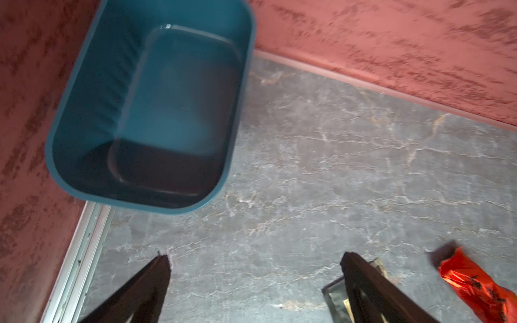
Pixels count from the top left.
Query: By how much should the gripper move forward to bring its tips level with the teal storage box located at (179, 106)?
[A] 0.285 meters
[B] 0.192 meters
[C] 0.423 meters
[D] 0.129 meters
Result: [B] 0.192 meters
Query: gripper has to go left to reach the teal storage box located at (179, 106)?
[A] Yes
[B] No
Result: [A] Yes
